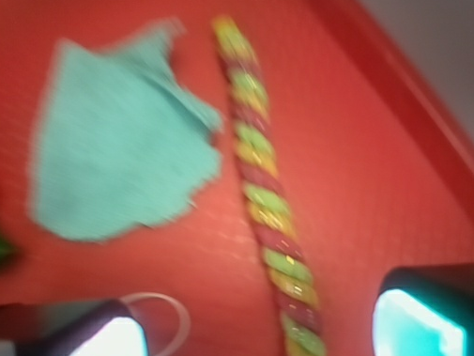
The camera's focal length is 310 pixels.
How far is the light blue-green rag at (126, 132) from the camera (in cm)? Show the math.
Real span ≈ 8.4 cm
Endpoints: (34, 149), (218, 116)
Span in pixels = √((218 - 34)² + (149 - 116)²) = 187 px
Depth = focal length · real span / span in pixels = 310 · 8.4 / 187 = 13.9 cm
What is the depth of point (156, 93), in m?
0.14
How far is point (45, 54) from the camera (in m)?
0.16
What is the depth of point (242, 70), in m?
0.16
